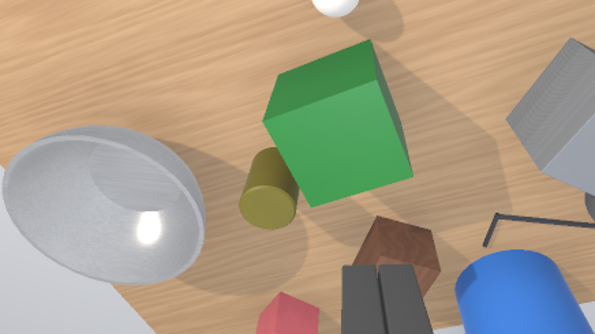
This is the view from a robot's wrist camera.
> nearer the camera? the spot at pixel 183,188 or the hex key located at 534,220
The spot at pixel 183,188 sits closer.
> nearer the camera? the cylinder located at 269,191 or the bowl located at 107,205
The cylinder sits closer.
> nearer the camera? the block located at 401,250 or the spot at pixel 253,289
The block located at 401,250 sits closer.
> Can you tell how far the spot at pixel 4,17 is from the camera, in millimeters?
It's roughly 248 mm from the lens.
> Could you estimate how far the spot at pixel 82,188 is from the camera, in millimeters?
Depth: 303 mm.
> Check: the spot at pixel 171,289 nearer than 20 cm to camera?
no
